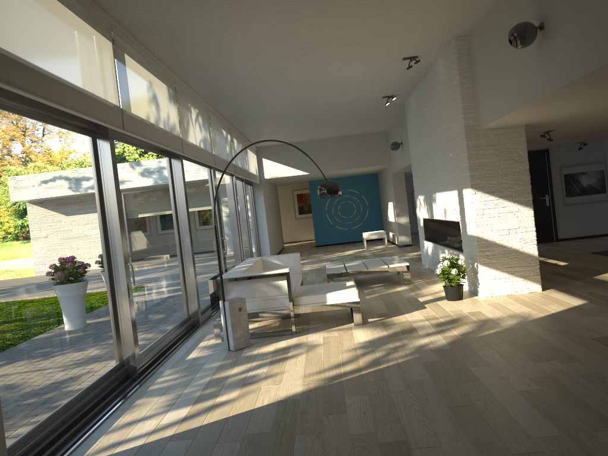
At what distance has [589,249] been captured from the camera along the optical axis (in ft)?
30.4

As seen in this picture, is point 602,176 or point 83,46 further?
point 602,176

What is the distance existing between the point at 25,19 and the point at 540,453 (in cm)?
359

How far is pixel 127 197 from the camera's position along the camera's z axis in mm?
4808

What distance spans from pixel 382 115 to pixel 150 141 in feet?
22.7

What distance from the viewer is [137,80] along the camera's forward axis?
4.95 meters

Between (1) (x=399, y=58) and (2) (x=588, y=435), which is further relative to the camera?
(1) (x=399, y=58)

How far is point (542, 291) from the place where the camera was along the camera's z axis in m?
6.10

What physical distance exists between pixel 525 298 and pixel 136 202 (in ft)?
14.0

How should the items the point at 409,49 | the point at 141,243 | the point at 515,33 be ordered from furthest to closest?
1. the point at 409,49
2. the point at 141,243
3. the point at 515,33

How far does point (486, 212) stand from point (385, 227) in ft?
34.7

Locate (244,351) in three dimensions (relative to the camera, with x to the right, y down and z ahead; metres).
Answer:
(-0.56, 1.22, 4.95)

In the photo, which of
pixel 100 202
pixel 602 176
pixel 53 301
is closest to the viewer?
pixel 53 301

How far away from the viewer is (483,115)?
5.85 meters

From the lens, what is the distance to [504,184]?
20.0ft

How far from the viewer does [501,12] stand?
4.99 m

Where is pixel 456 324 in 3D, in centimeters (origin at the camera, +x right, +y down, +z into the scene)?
(146, 99, 504)

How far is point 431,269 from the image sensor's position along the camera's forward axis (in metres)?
9.03

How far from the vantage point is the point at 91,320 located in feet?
13.1

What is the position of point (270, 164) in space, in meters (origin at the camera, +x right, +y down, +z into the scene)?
(-0.89, -1.49, 13.92)

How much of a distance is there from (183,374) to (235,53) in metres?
3.42

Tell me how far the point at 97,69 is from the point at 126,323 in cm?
207

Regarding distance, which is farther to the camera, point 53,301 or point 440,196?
point 440,196
